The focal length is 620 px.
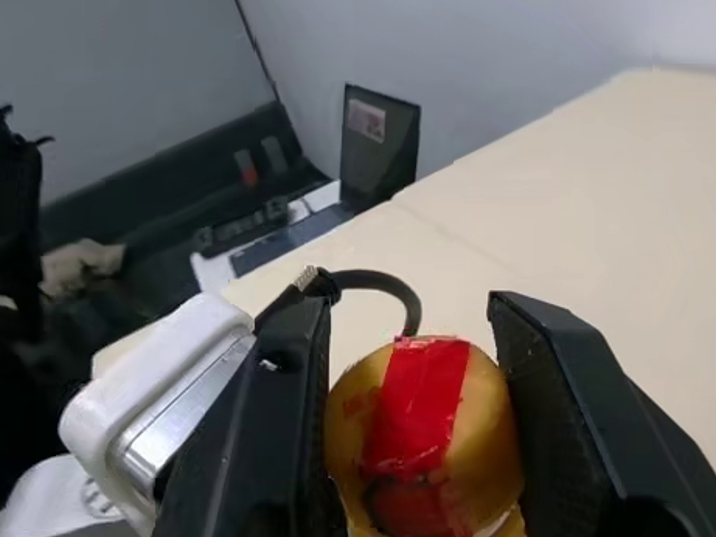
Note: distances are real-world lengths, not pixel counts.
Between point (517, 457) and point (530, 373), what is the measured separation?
0.011 meters

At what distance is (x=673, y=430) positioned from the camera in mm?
66

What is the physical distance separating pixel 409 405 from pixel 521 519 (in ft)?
0.084

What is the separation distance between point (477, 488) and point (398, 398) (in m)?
0.015

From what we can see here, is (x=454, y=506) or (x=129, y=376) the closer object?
(x=454, y=506)

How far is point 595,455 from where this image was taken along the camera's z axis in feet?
0.209

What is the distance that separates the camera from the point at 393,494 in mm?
75

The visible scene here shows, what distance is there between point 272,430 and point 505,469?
0.032 m

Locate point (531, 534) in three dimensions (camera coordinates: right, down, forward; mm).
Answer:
(22, 34, 80)

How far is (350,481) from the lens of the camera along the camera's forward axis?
78 millimetres

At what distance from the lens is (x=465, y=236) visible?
23.47 inches

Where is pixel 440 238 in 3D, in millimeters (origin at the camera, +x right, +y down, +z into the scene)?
(82, -31, 618)

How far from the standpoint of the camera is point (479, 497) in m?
0.076

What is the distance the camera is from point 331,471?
3.16 inches

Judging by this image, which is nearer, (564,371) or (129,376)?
(564,371)

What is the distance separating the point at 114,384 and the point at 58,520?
98mm

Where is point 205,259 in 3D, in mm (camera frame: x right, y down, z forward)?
(-271, -16, 1086)

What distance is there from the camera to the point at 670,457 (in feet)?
0.208

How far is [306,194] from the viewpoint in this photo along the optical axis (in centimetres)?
108.5

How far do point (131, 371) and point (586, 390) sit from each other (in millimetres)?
105
